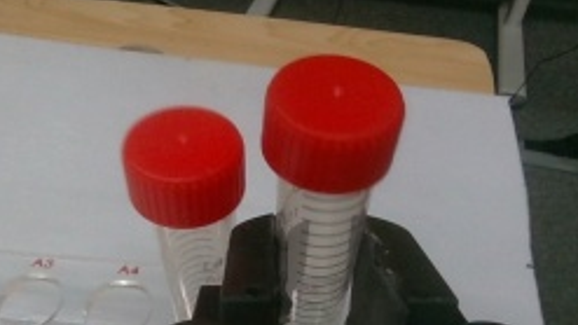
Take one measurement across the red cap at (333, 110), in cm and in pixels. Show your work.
Actual span ≈ 1.9 cm
Endpoints: (333, 54), (333, 192)
Span in the image = 192 - 54 = 138 px
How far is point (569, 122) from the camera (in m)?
1.248
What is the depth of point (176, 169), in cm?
8.3
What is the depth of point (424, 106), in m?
0.296
